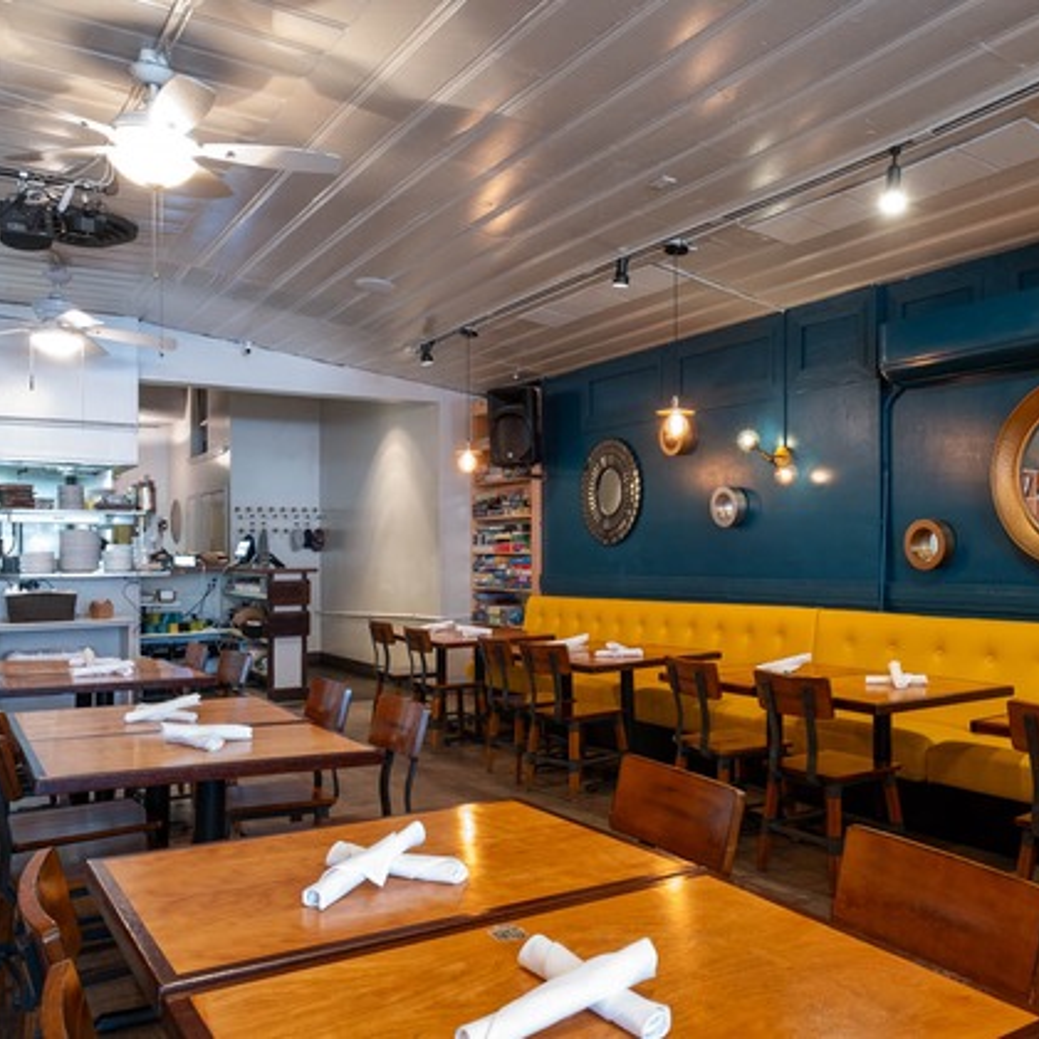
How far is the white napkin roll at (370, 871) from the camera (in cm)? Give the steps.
Edge pixels: (300, 902), (425, 839)
Real size ≈ 25.6 cm
Size in the image = √((425 - 300)² + (902 - 839)²) = 140 px
Focal length ≈ 990 px
Distance = focal length · real size / size in the image = 990 · 25.6 / 140 = 181.0 cm
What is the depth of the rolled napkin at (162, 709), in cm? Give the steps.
Edge pixels: (128, 711), (198, 706)
Real size ≈ 27.6 cm
Size in the image = √((198 - 128)² + (711 - 706)²) = 70 px
Distance = focal length · real size / size in the image = 990 · 27.6 / 70 = 390.3 cm
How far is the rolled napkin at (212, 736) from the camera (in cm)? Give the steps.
Edge pixels: (161, 735), (253, 736)
Real size ≈ 30.6 cm
Size in the image = √((253 - 161)² + (736 - 735)²) = 92 px
Distance = focal length · real size / size in the image = 990 · 30.6 / 92 = 329.3 cm
